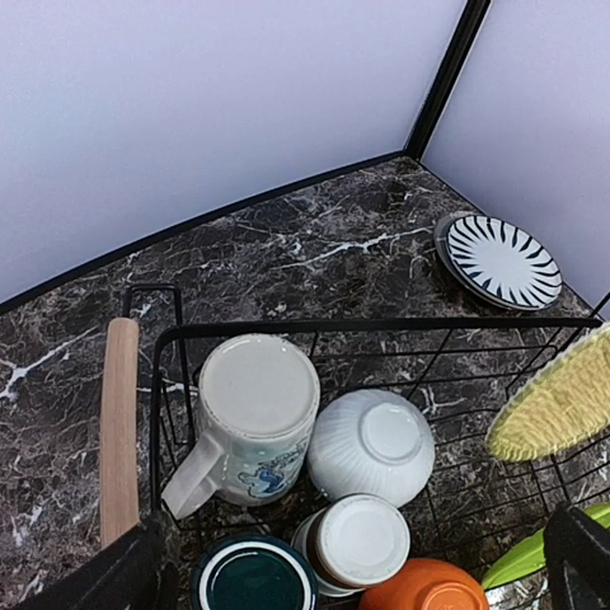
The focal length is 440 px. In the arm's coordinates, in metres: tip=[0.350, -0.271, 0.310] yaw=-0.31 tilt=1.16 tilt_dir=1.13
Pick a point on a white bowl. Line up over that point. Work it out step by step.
White bowl: pixel (372, 441)
Where the gripper would land: (274, 589)
Error right in the image ~ 0.072 m
Error up in the image ~ 0.121 m
Image right, in the arm's axes = (cos(yaw), sin(yaw)) = (cos(-0.31), sin(-0.31)) = (0.952, -0.305)
Image up, in the arm's axes = (-sin(yaw), cos(yaw)) = (0.305, 0.952)
Move = error right * image right + error up * image up = 0.072 * (0.952, -0.305) + 0.121 * (0.305, 0.952) = (0.105, 0.093) m
Target = tip + move = (0.350, -0.271) + (0.105, 0.093) = (0.455, -0.178) m
Length of the move = sqrt(0.105**2 + 0.093**2) = 0.140 m
Lined up to begin with (within 0.02 m)? 0.140 >= 0.02, so no
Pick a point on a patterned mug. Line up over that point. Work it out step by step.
Patterned mug: pixel (259, 390)
Where the gripper would land: (274, 589)
Error right in the image ~ -0.023 m
Error up in the image ~ 0.110 m
Image right, in the arm's axes = (cos(yaw), sin(yaw)) = (cos(-0.31), sin(-0.31)) = (0.952, -0.305)
Image up, in the arm's axes = (-sin(yaw), cos(yaw)) = (0.305, 0.952)
Move = error right * image right + error up * image up = -0.023 * (0.952, -0.305) + 0.110 * (0.305, 0.952) = (0.012, 0.112) m
Target = tip + move = (0.350, -0.271) + (0.012, 0.112) = (0.362, -0.159) m
Length of the move = sqrt(0.012**2 + 0.112**2) = 0.113 m
Lined up to begin with (within 0.02 m)? 0.113 >= 0.02, so no
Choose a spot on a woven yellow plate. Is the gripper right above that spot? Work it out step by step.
Woven yellow plate: pixel (599, 380)
Where the gripper would land: (274, 589)
Error right in the image ~ 0.216 m
Error up in the image ~ 0.127 m
Image right, in the arm's axes = (cos(yaw), sin(yaw)) = (cos(-0.31), sin(-0.31)) = (0.952, -0.305)
Image up, in the arm's axes = (-sin(yaw), cos(yaw)) = (0.305, 0.952)
Move = error right * image right + error up * image up = 0.216 * (0.952, -0.305) + 0.127 * (0.305, 0.952) = (0.244, 0.055) m
Target = tip + move = (0.350, -0.271) + (0.244, 0.055) = (0.594, -0.216) m
Length of the move = sqrt(0.244**2 + 0.055**2) = 0.250 m
Lined up (within 0.02 m)? 0.250 >= 0.02, so no
